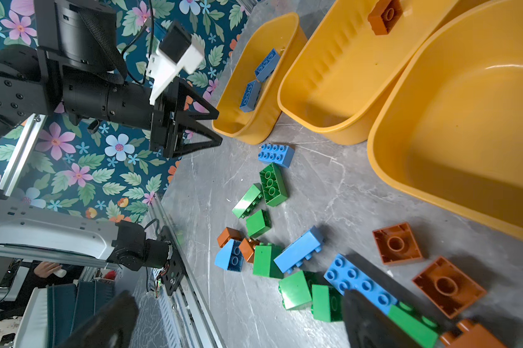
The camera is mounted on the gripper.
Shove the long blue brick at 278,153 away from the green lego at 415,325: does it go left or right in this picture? Left.
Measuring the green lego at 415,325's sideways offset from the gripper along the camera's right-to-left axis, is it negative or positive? Negative.
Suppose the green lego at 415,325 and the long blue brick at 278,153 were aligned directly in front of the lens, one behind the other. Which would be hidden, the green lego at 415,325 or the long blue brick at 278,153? The long blue brick.
